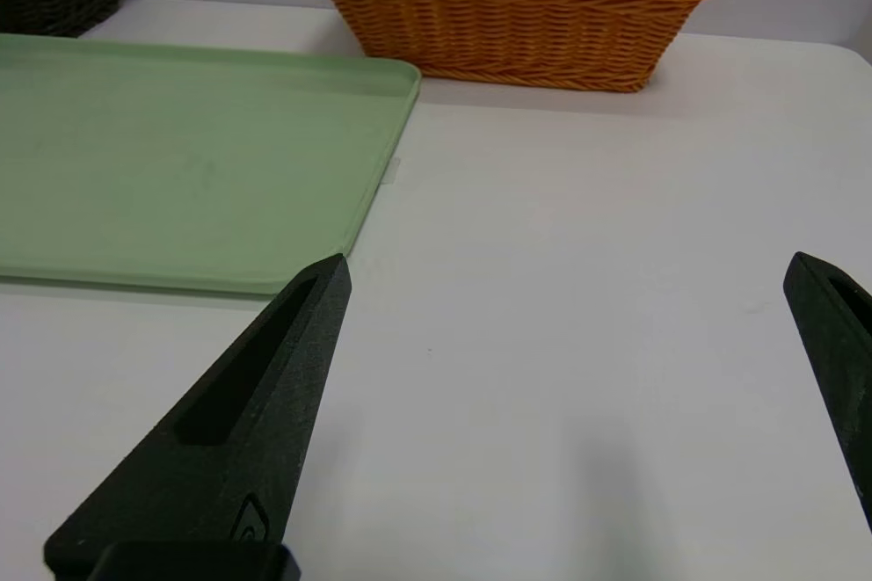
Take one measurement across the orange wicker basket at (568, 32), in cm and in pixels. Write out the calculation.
Physical size ≈ 24.0 cm
Opposite edges: (354, 33), (675, 33)
Apparent size = 675 - 354 = 321 px
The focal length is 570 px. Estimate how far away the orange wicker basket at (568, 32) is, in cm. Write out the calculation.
Depth = focal length × physical size / apparent size = 570 × 24.0 / 321 = 42.6 cm
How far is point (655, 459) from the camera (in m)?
0.212
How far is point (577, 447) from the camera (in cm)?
21.3
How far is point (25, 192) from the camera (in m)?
0.312
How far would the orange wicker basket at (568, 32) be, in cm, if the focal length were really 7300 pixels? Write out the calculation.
Depth = focal length × physical size / apparent size = 7300 × 24.0 / 321 = 545.8 cm
